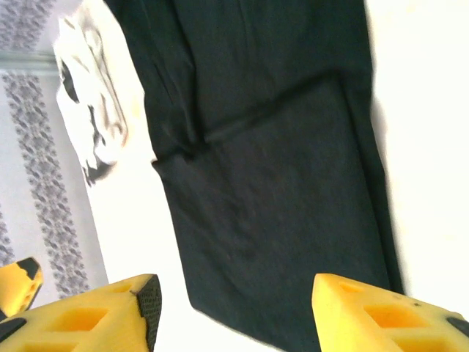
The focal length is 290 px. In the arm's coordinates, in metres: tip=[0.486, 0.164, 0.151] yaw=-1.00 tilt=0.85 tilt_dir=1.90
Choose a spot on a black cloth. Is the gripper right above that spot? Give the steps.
Black cloth: at (258, 86)
Where the gripper would land: (395, 194)
Offset right in the image ≈ -0.109 m
Offset up in the image ≈ 0.069 m
Image right, in the arm's axes = (cos(yaw), sin(yaw)) = (cos(-1.00), sin(-1.00)) = (0.540, -0.841)
Image up, in the arm's axes = (-sin(yaw), cos(yaw)) = (0.841, 0.540)
Move = offset right · image right + offset up · image up = -0.109 · (0.540, -0.841) + 0.069 · (0.841, 0.540) = (-0.001, 0.129) m
Target = tip + move = (0.486, 0.164) + (-0.001, 0.129) = (0.485, 0.293) m
Distance to move = √((-0.001)² + 0.129²) = 0.129 m
Lined up (within 0.02 m)? 0.129 ≥ 0.02, so no
